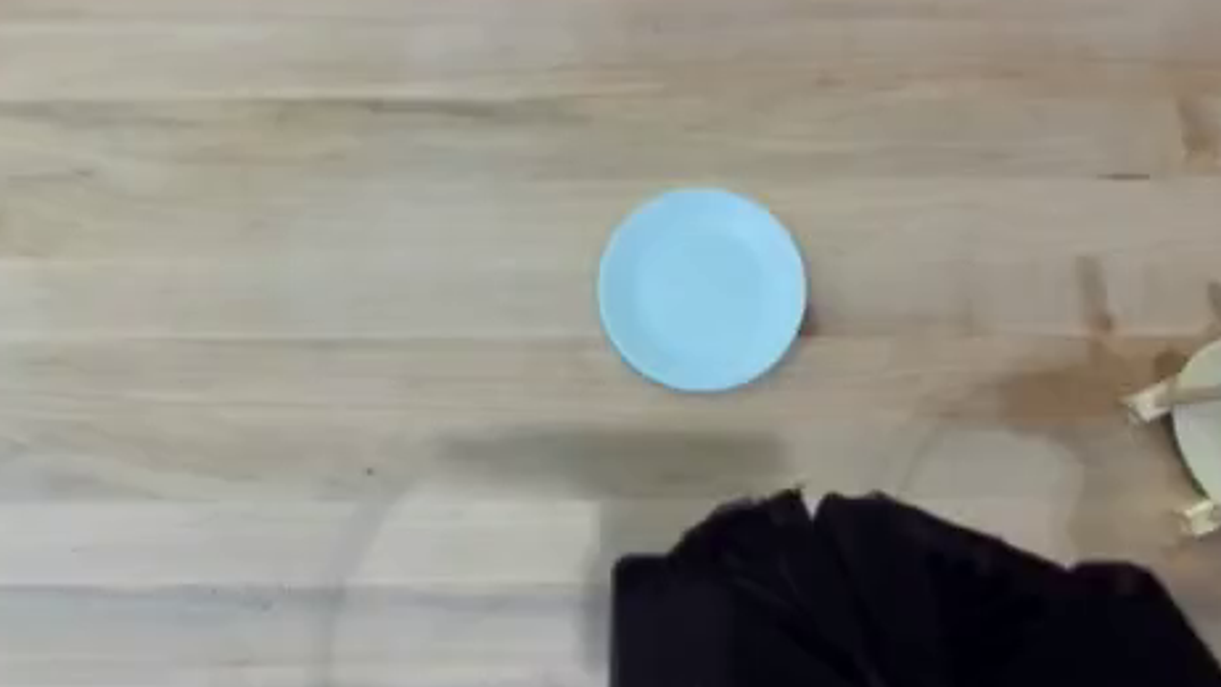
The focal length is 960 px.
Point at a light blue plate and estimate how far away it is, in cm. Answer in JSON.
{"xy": [701, 268], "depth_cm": 53.6}
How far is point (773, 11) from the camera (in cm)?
54.9
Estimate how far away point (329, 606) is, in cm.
53.0
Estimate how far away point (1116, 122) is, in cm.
54.5
